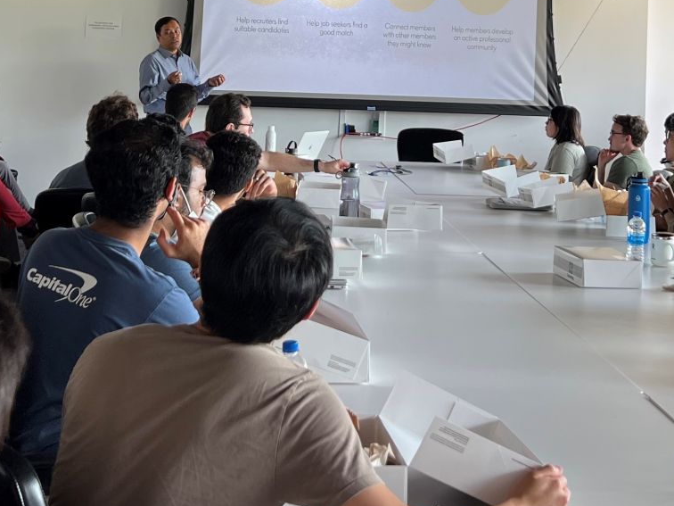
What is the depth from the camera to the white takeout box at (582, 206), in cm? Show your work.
Opposite edges: (553, 209), (603, 202)
Real span across the line of sight ~ 21.8 cm
Apparent span = sqrt((603 - 553)**2 + (209 - 202)**2) = 50 px
Focal length ~ 1150 px
Depth = focal length * real span / apparent span = 1150 * 21.8 / 50 = 501.4 cm
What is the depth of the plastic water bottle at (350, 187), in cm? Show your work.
Opposite edges: (352, 164), (349, 217)
Real span across the line of sight ~ 22.3 cm
Apparent span = sqrt((352 - 349)**2 + (217 - 164)**2) = 53 px
Depth = focal length * real span / apparent span = 1150 * 22.3 / 53 = 483.9 cm
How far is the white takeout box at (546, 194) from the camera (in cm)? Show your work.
Opposite edges: (521, 200), (573, 185)
Real span across the line of sight ~ 25.3 cm
Apparent span = sqrt((573 - 521)**2 + (200 - 185)**2) = 54 px
Depth = focal length * real span / apparent span = 1150 * 25.3 / 54 = 538.8 cm
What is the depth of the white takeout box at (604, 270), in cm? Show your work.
Opposite edges: (553, 266), (644, 269)
Real span across the line of sight ~ 27.4 cm
Apparent span = sqrt((644 - 553)**2 + (269 - 266)**2) = 91 px
Depth = focal length * real span / apparent span = 1150 * 27.4 / 91 = 346.3 cm
